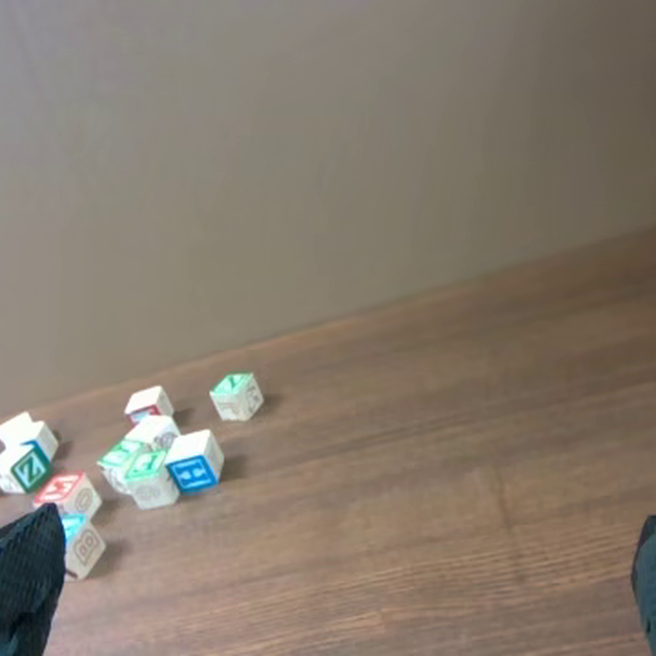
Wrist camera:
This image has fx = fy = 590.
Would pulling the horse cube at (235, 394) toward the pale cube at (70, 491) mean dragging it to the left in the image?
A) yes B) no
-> A) yes
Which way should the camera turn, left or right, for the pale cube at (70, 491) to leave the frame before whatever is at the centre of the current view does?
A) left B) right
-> B) right
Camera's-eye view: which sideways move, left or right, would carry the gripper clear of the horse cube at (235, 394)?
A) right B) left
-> A) right
